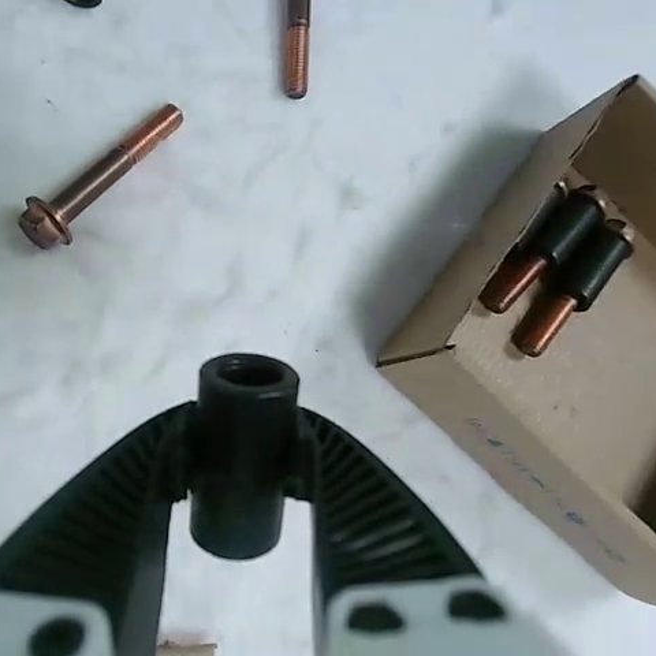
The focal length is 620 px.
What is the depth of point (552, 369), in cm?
26.7
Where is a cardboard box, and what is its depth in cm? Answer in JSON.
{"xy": [619, 450], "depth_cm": 27.0}
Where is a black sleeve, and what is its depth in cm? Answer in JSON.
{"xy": [239, 479], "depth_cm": 12.1}
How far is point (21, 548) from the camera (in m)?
0.088
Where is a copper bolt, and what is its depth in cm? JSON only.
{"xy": [99, 176], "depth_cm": 21.9}
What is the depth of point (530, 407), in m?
0.261
